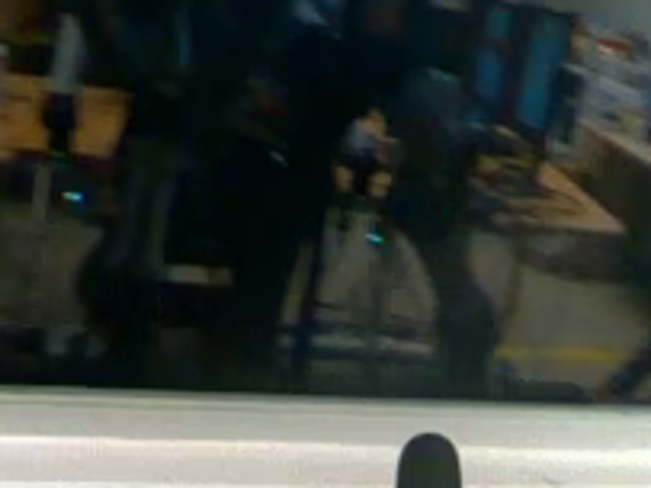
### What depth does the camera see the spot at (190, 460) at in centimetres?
61.4 centimetres

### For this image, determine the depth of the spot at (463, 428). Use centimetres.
65.6 centimetres

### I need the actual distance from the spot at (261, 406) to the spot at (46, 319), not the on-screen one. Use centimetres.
15.8 centimetres

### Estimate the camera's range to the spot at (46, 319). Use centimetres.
70.0 centimetres

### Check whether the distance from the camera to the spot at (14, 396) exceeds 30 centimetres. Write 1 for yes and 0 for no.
1

